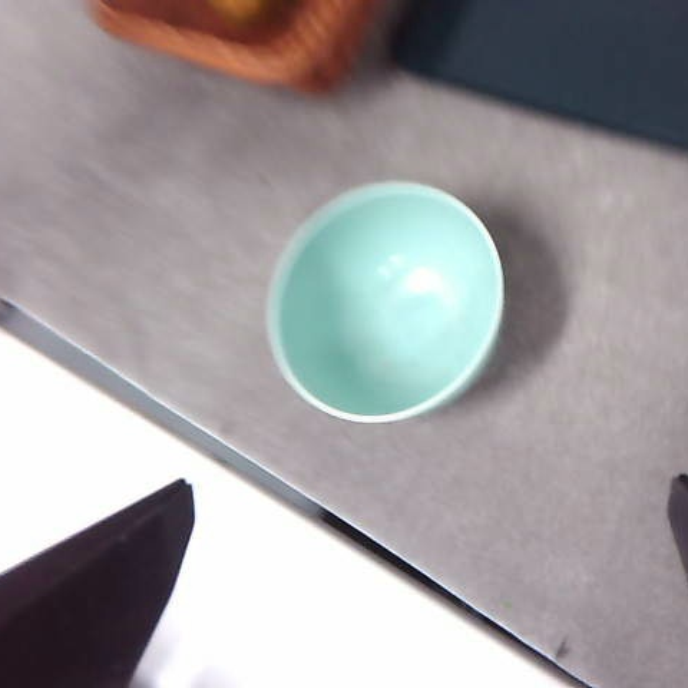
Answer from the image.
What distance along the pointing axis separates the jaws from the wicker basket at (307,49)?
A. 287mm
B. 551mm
A
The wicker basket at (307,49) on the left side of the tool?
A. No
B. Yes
B
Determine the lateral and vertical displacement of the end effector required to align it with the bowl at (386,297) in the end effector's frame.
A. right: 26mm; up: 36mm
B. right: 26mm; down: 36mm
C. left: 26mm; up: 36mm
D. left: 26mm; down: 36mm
D
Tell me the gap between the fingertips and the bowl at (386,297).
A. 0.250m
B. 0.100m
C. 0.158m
A
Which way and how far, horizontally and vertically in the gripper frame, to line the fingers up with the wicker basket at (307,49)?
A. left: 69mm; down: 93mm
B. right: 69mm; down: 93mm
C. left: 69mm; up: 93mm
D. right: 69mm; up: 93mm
C
